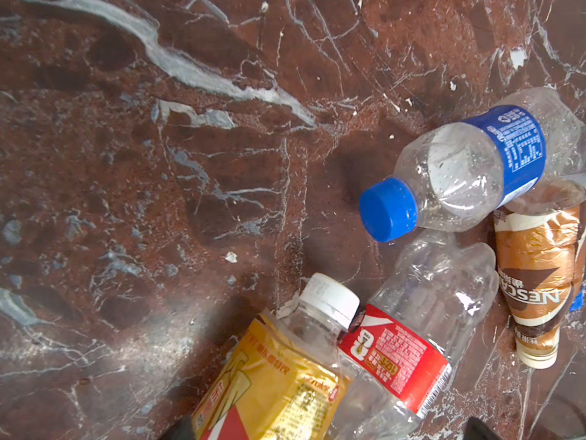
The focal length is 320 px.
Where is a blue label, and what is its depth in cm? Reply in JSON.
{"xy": [508, 124], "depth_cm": 18.2}
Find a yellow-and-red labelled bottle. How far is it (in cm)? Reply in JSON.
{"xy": [265, 410], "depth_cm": 13.1}
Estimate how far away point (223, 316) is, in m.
0.172
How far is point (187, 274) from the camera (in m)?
0.161
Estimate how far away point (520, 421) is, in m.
0.346
